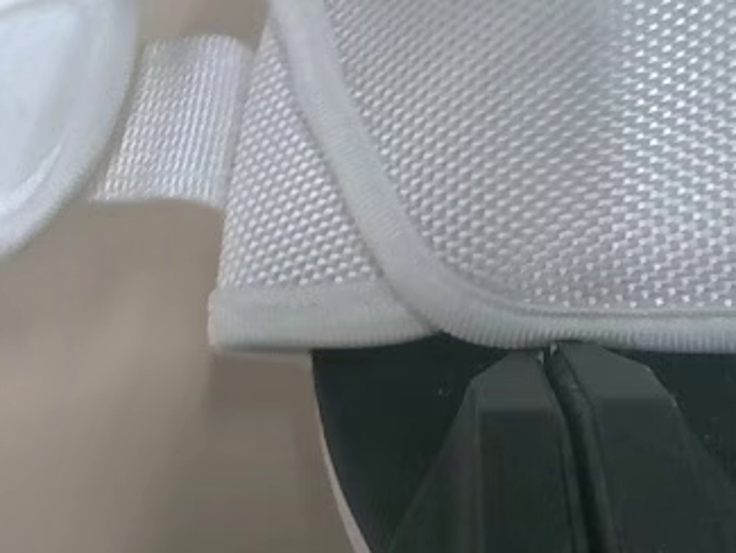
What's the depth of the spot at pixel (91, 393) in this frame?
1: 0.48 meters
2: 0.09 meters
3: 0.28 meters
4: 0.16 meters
4
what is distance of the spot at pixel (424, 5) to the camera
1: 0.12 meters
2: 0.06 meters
1
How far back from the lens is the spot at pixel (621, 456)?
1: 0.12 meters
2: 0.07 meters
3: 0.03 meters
2
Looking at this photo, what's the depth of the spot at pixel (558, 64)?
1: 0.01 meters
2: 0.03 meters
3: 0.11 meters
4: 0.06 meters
3
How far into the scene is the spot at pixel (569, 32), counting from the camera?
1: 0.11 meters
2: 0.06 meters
1
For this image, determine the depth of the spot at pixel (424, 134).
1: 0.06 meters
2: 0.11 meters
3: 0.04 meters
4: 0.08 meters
2
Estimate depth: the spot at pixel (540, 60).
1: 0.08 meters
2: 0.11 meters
2
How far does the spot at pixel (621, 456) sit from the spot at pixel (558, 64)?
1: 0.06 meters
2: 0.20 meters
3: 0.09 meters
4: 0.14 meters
1
